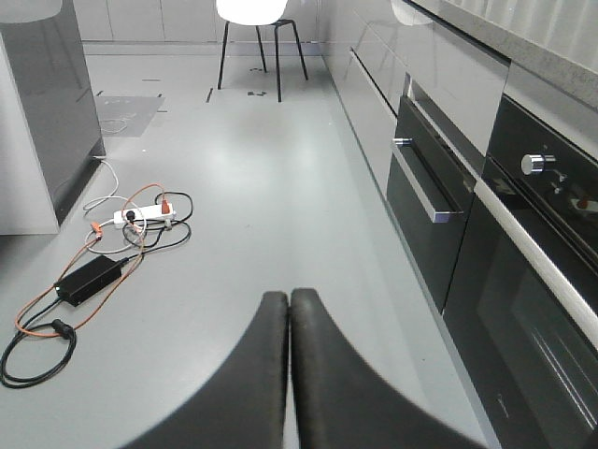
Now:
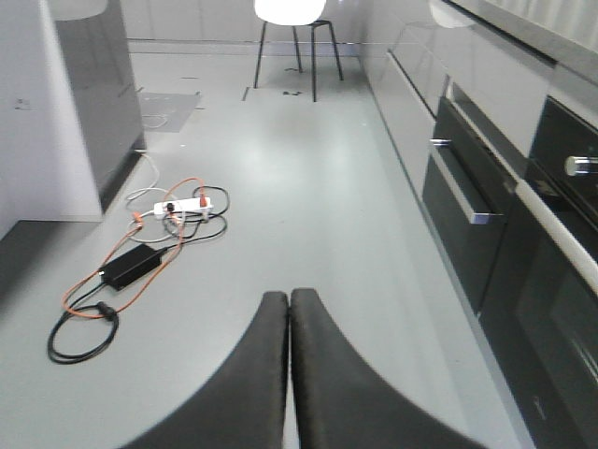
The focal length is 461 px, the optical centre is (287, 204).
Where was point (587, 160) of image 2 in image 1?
[541, 158]
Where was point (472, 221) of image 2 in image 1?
[434, 220]
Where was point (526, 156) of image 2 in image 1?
[484, 155]
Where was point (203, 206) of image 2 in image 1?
[165, 213]
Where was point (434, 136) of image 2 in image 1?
[396, 134]
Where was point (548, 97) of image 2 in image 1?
[504, 95]
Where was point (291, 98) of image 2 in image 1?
[256, 99]
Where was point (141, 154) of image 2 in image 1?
[100, 161]
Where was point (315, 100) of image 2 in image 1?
[280, 100]
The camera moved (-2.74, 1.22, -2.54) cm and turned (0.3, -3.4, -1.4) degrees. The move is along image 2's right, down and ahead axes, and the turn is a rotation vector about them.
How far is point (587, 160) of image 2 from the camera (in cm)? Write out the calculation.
In image 1: (541, 158)
Lens distortion: small
Without the rotation = (541, 158) rotated by (-0.3, 3.4, 1.4) degrees = (579, 166)
Parallax in x = 579 - 587 = -8 px, too small to triangulate
Depth by eye ≈ 73.9 cm
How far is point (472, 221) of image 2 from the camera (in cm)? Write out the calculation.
In image 1: (434, 220)
Lens distortion: small
Without the rotation = (434, 220) rotated by (-0.3, 3.4, 1.4) degrees = (464, 227)
Parallax in x = 464 - 472 = -8 px, too small to triangulate
Depth by eye ≈ 110.7 cm
